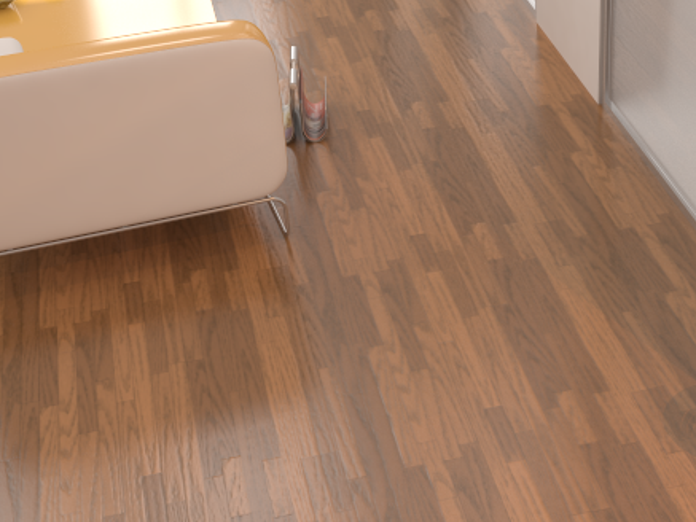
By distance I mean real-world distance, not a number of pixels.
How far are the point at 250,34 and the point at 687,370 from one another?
1.41 meters

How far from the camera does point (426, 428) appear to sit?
333cm

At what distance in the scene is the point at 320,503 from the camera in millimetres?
3156

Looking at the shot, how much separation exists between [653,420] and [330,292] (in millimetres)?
985

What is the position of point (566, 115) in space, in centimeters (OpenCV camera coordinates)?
(71, -48, 457)

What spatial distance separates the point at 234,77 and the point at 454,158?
926 mm

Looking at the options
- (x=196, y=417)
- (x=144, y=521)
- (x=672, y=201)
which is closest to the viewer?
(x=144, y=521)

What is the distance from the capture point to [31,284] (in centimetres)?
398

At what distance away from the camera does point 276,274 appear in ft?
12.9

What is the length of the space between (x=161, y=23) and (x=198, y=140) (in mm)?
1365

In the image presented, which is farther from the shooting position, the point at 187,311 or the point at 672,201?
the point at 672,201

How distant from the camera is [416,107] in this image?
185 inches

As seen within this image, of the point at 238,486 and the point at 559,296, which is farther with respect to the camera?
the point at 559,296

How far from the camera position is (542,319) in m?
3.65

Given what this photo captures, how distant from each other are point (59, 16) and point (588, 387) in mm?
2635

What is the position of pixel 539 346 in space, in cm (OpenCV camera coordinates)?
(48, 22, 356)

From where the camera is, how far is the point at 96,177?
377cm

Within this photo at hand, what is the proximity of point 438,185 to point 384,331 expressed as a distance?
745 mm

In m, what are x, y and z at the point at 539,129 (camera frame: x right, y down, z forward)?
(0.61, -0.42, 4.50)

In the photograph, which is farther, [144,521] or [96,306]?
[96,306]

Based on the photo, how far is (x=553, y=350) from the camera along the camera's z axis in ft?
11.6

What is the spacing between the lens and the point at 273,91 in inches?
149

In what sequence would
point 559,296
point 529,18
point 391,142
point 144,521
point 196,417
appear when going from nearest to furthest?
point 144,521 → point 196,417 → point 559,296 → point 391,142 → point 529,18
